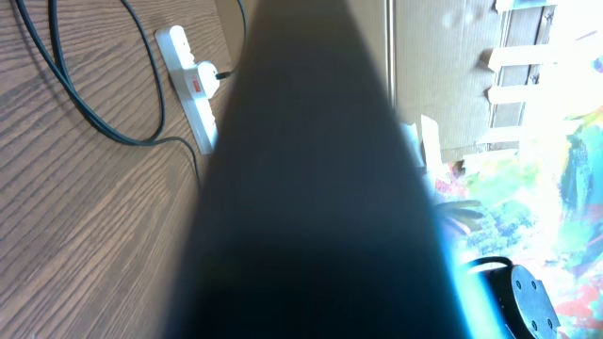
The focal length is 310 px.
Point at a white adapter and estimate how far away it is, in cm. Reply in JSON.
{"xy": [195, 83], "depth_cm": 45.3}
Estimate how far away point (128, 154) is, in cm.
33.3
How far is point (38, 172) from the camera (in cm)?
22.4
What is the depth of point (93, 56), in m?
0.301
